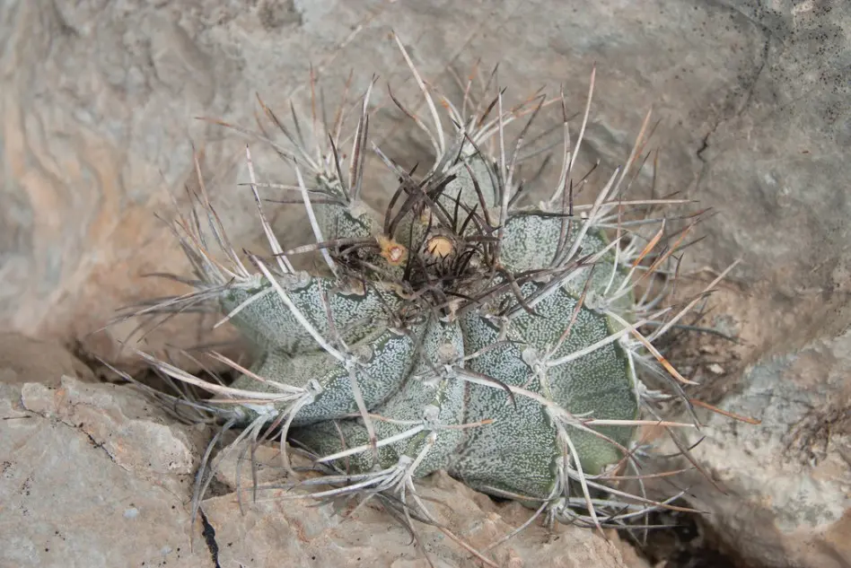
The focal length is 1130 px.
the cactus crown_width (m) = 0.155
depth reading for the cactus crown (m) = 0.307
